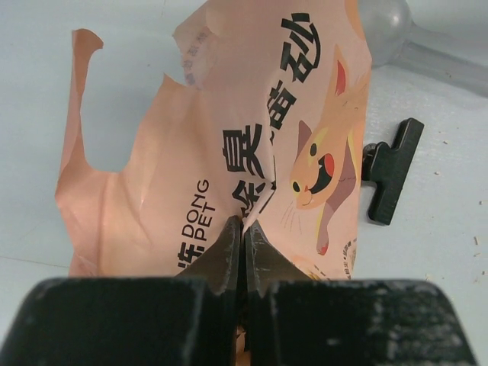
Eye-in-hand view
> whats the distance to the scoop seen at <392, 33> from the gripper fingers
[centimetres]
About 23.2 cm.
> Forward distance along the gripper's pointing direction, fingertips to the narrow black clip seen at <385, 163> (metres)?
About 0.106 m.
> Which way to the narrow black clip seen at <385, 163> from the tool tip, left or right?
Right.
